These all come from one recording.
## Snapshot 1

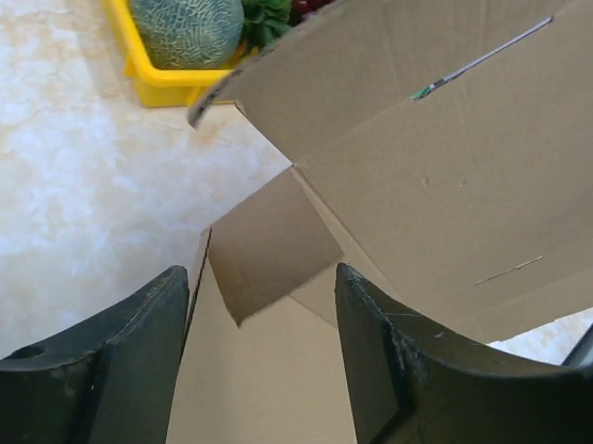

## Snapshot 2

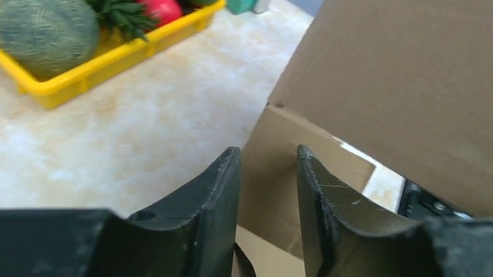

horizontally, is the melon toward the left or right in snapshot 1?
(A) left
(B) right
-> A
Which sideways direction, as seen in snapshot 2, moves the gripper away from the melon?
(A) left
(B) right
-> B
